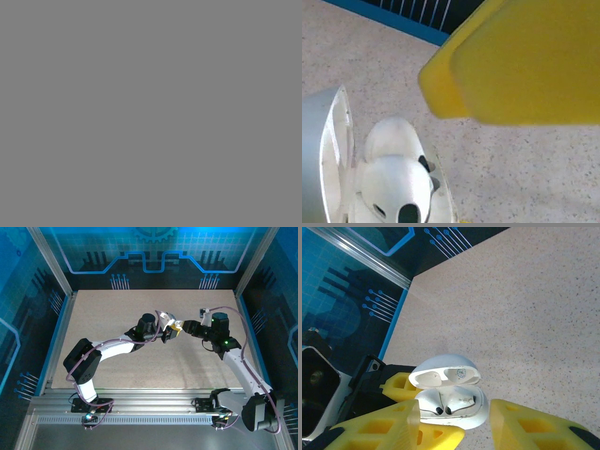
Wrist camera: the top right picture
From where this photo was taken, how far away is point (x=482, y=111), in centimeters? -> 7.1
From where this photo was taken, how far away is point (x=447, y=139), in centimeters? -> 41.3
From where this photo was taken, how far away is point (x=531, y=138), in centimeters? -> 45.7
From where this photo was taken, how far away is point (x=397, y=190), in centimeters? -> 6.2
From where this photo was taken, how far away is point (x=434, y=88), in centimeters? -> 10.1
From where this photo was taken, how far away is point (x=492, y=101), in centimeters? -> 6.9
